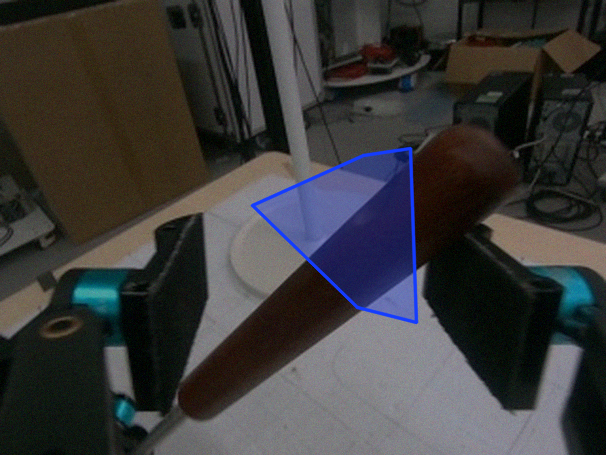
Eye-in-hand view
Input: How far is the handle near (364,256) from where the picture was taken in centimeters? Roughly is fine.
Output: 8 cm.
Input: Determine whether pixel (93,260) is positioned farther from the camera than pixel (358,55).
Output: No.
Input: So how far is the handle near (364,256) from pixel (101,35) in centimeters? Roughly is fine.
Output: 190 cm.
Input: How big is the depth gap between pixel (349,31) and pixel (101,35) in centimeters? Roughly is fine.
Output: 142 cm.
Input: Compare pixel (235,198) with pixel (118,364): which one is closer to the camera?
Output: Pixel (118,364).
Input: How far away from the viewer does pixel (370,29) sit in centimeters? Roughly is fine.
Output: 307 cm.
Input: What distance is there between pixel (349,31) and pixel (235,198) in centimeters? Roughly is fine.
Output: 280 cm.
